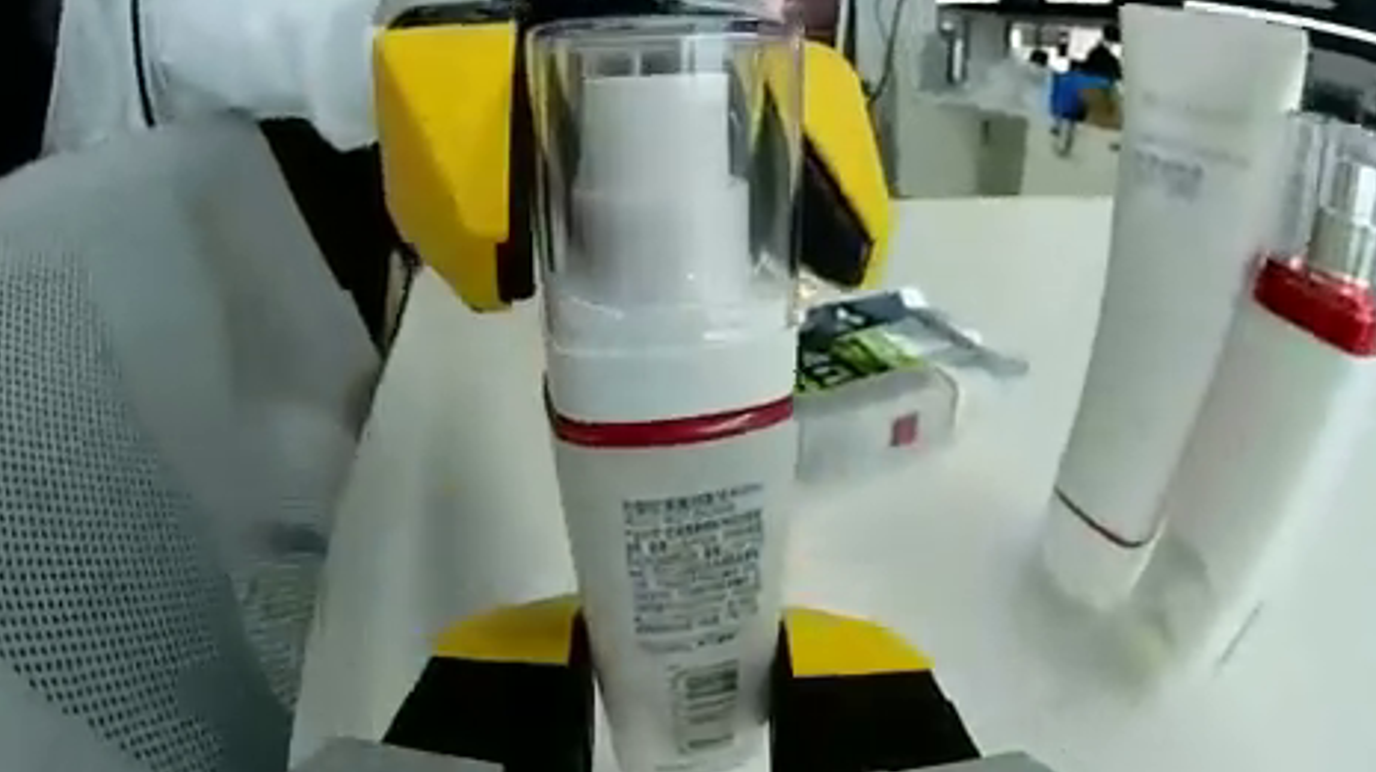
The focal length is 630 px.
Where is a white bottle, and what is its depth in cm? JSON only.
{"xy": [667, 119], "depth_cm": 5.7}
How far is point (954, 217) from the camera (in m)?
0.65
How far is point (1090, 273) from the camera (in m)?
0.48
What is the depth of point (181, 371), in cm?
21.4
